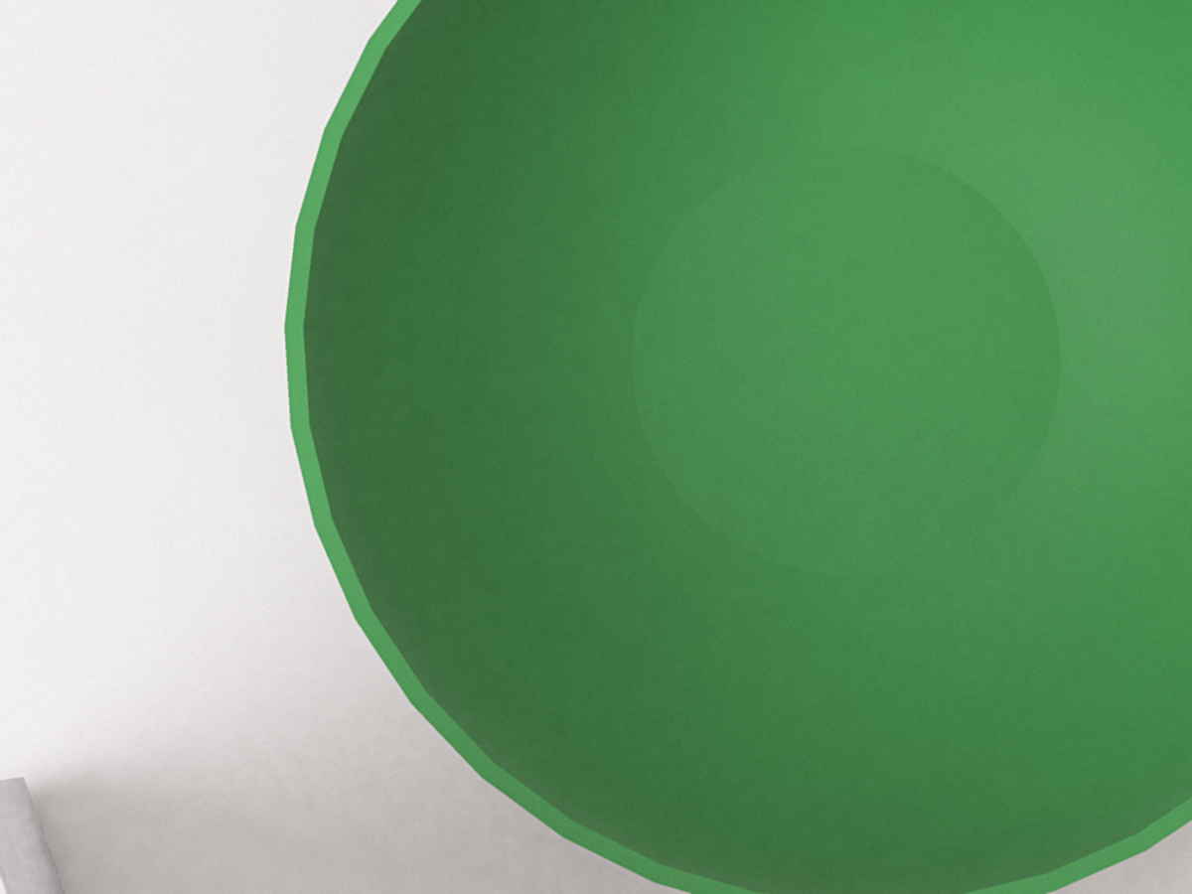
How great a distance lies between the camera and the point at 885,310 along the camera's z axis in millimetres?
779

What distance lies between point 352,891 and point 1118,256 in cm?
16.8

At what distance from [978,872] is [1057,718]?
42mm

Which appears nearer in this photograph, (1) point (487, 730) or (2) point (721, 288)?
(1) point (487, 730)

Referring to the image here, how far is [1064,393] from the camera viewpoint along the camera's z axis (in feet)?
2.553

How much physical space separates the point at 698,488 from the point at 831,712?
45mm

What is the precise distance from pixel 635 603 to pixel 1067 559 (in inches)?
2.88

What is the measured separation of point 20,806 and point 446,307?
115 mm

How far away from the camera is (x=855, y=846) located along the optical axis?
2.431ft

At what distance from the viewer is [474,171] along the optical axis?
29.95 inches

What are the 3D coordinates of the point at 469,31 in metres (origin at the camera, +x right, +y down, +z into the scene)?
(-0.020, -0.067, 0.744)

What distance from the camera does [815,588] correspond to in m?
0.777

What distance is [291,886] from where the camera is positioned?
781mm

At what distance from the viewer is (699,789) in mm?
749

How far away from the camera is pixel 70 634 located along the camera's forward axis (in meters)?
0.783

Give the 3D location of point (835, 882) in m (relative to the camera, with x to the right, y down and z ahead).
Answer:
(0.038, 0.069, 0.727)

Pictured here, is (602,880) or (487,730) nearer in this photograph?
(487,730)

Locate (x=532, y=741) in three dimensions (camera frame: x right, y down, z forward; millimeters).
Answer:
(-10, 47, 738)

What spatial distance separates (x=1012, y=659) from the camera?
2.522 feet

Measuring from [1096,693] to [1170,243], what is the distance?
0.253 feet
